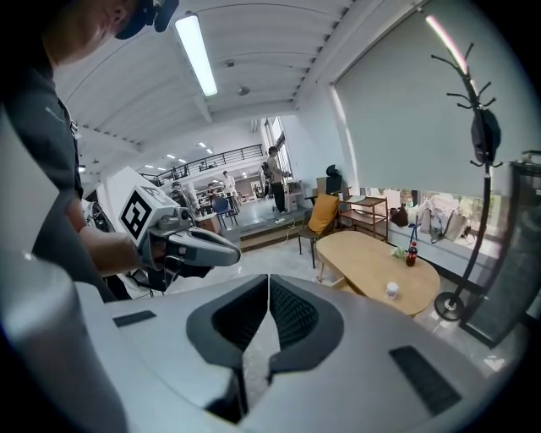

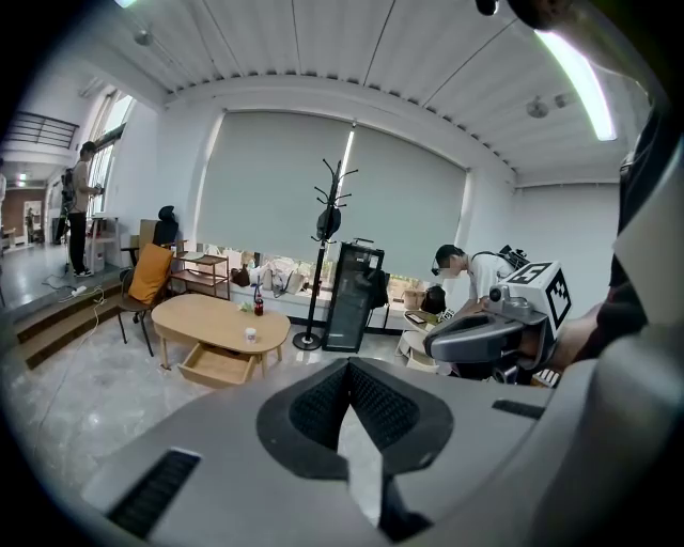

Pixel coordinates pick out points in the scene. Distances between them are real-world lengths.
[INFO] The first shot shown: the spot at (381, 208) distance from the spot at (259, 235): 2.14m
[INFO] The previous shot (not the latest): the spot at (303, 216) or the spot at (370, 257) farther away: the spot at (303, 216)
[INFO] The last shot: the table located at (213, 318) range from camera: 0.86m
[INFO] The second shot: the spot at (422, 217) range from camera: 1.88m
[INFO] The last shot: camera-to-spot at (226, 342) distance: 0.72m
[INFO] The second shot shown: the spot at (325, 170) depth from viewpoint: 1.68m
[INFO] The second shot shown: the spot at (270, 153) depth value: 1.55m
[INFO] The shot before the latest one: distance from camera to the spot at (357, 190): 1.88m
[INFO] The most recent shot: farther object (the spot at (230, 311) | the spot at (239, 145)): the spot at (239, 145)
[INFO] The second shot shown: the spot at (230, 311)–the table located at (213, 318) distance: 0.15m
